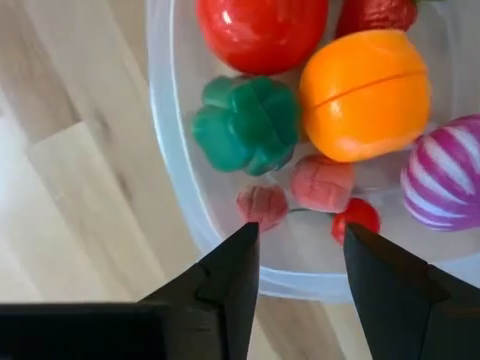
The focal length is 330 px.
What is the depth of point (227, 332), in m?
0.063
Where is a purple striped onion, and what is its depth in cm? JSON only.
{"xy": [466, 170], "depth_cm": 12.3}
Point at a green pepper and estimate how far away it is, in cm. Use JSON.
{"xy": [248, 124], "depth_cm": 11.9}
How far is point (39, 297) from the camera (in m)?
0.217
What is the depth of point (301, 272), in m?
0.196
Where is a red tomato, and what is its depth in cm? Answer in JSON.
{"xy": [261, 31], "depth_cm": 11.7}
